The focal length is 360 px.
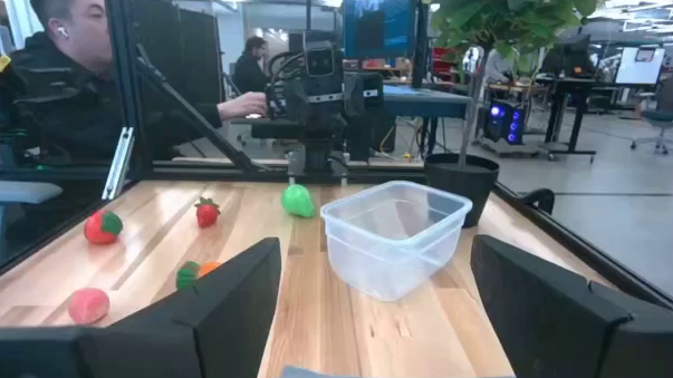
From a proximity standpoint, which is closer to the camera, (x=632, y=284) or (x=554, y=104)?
(x=632, y=284)

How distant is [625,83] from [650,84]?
0.27 metres

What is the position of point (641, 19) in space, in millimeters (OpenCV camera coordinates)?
(3539, -1971, 4127)

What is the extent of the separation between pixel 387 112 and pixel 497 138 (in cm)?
380.8

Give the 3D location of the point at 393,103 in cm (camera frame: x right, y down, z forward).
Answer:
(18.7, -28.2, 119.2)

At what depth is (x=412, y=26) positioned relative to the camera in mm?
1001

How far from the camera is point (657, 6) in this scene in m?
4.04

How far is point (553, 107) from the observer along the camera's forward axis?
4.32m

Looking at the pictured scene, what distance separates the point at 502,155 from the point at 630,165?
1.40m

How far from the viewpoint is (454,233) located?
0.43 metres

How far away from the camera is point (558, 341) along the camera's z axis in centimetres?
6.9

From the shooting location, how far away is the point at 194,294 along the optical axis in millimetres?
70

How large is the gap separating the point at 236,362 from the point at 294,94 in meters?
0.52

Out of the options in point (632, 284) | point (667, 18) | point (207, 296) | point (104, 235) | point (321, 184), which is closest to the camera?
point (207, 296)

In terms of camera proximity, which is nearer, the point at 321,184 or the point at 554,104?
the point at 321,184

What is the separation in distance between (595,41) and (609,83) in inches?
21.27

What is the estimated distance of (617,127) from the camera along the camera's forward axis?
16.110 feet

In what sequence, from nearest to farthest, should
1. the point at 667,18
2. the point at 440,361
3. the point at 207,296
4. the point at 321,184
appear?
the point at 207,296
the point at 440,361
the point at 321,184
the point at 667,18

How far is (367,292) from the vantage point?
15.83 inches

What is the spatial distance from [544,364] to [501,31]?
47.6cm

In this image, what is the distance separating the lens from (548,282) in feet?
0.24

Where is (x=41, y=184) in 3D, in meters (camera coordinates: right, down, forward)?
(-0.553, -0.009, 0.687)

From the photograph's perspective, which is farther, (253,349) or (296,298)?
(296,298)
